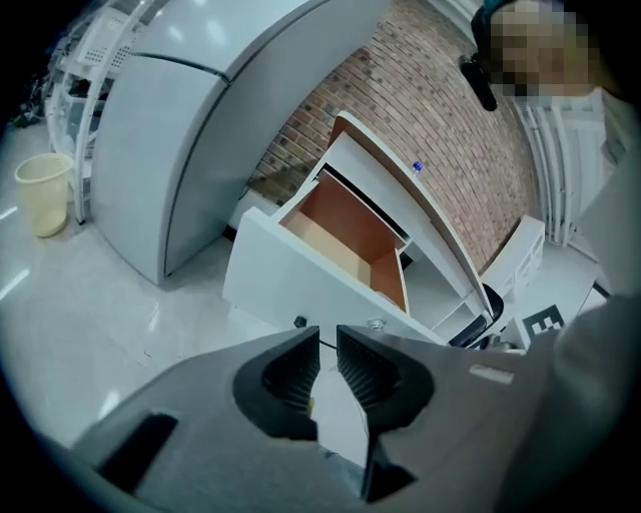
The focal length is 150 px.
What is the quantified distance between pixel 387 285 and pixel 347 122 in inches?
14.09

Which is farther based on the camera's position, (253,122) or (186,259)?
(186,259)

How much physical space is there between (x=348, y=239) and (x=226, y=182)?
52.8 cm

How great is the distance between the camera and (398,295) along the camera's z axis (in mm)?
301

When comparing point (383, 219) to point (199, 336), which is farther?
point (199, 336)

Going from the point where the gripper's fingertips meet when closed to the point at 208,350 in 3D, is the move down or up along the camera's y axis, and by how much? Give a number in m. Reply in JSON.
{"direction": "down", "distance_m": 0.293}

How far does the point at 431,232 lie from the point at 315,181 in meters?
0.360

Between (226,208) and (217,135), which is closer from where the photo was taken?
(217,135)

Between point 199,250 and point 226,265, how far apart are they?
6.08 inches

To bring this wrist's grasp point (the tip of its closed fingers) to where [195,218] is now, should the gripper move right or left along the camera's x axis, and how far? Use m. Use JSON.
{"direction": "left", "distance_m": 0.478}

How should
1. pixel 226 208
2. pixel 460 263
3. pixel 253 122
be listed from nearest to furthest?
1. pixel 253 122
2. pixel 460 263
3. pixel 226 208

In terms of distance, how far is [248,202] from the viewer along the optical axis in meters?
0.790

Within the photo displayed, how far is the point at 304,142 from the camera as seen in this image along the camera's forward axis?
2.292 feet

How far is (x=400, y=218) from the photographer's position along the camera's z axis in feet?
1.201

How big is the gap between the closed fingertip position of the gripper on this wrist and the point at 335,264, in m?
0.266

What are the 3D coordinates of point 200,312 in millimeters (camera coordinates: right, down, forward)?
(-485, 231, 469)

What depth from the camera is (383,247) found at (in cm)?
41.2

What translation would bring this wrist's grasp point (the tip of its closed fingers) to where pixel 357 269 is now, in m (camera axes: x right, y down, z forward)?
(0.078, -0.008, 0.305)

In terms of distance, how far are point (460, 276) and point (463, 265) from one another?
0.087 meters

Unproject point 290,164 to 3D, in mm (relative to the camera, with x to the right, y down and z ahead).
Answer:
(-190, -476, 746)

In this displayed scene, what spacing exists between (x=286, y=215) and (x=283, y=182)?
68.0cm

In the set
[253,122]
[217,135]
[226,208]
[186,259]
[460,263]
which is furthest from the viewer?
[226,208]

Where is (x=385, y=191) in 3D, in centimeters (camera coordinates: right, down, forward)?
(14.0, -14.5, 33.4)

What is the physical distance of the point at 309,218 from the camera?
40.3cm

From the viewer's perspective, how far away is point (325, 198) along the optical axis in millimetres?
359

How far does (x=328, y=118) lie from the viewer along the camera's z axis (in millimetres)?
645

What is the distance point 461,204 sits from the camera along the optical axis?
876 mm
